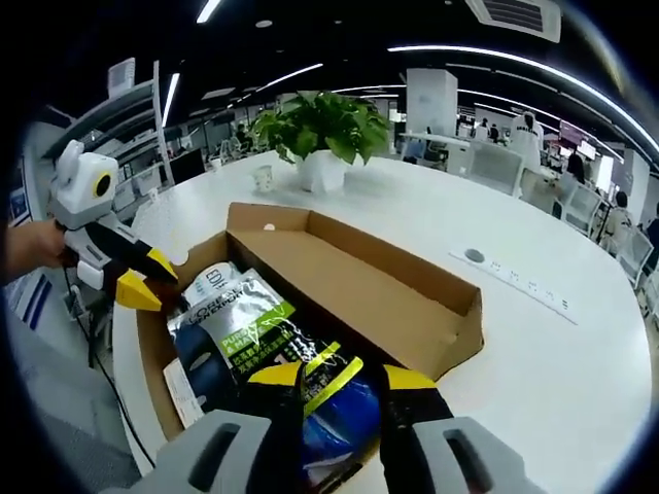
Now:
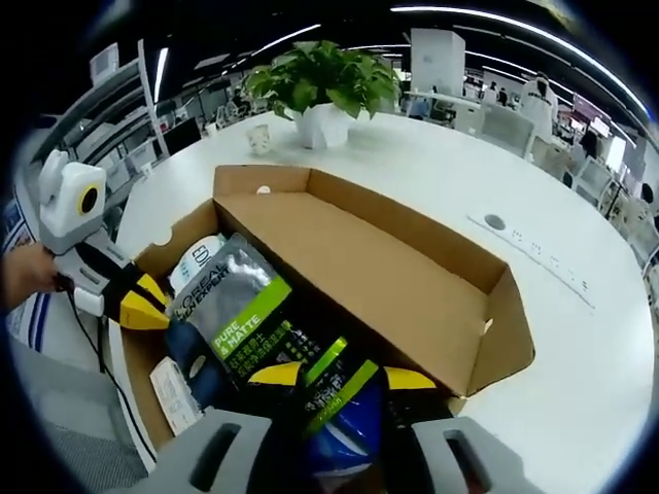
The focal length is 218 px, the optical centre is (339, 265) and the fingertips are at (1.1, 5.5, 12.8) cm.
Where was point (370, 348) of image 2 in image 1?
[364, 354]
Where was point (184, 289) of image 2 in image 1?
[200, 303]
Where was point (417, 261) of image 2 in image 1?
[400, 291]
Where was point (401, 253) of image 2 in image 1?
[384, 283]
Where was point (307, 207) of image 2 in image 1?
[306, 244]
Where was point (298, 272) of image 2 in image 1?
[300, 292]
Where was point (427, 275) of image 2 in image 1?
[406, 299]
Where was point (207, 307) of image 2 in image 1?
[219, 317]
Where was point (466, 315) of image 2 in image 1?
[440, 331]
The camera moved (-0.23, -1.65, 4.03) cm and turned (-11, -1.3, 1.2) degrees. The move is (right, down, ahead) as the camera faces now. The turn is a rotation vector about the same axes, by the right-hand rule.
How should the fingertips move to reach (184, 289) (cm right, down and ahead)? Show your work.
Same point in image 1: (200, 303)
Lens distortion: too large to triangulate
Depth by eye ≈ 15.9 cm
Right of the camera ≈ -13.9 cm
Down from the camera ≈ 2.1 cm
Offset = (right, down, depth) − fingertips = (-13.9, 2.1, 15.9) − (1.1, 5.5, 12.8) = (-15.0, -3.4, 3.1) cm
Is that point where the fingertips would close? no
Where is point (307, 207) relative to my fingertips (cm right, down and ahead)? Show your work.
Same point in image 1: (306, 244)
Lens distortion: small
Without the rotation = (306, 244) rotated by (11, 1.3, -1.2) degrees = (309, 201)
Parallax in y = 201 − 207 = -6 px, too small to triangulate
Depth by eye ≈ 25.7 cm
Right of the camera ≈ -3.9 cm
Down from the camera ≈ -7.1 cm
Offset = (right, down, depth) − fingertips = (-3.9, -7.1, 25.7) − (1.1, 5.5, 12.8) = (-5.0, -12.6, 12.9) cm
Is that point where the fingertips would close? no
